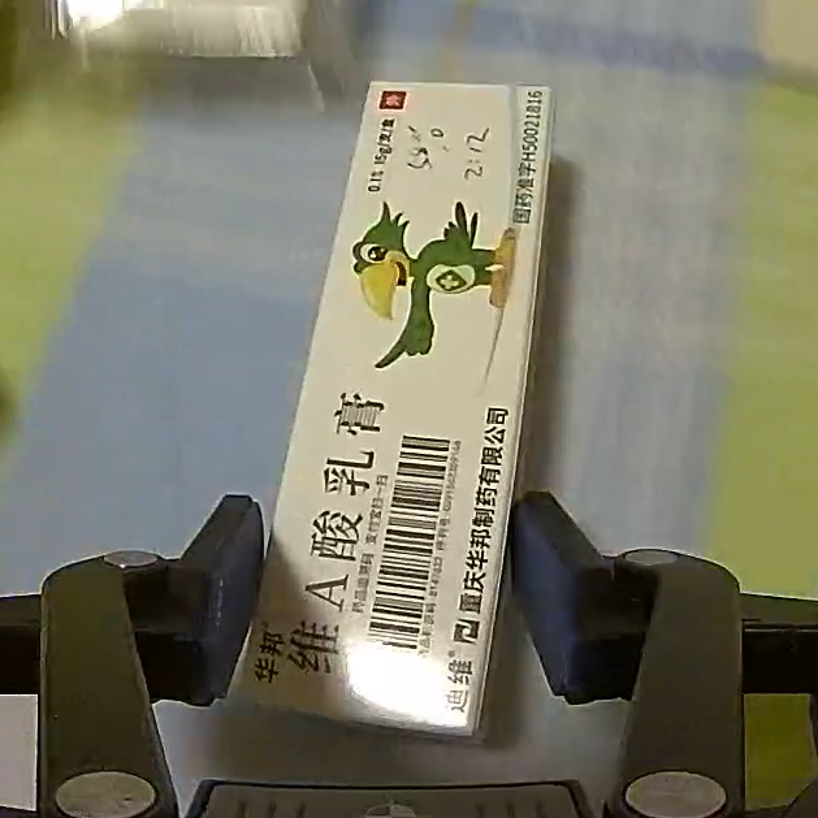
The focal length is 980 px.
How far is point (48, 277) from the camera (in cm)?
21.4
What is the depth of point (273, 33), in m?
0.208
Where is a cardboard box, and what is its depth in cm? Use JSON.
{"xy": [388, 542], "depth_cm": 12.8}
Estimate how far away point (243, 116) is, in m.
0.228
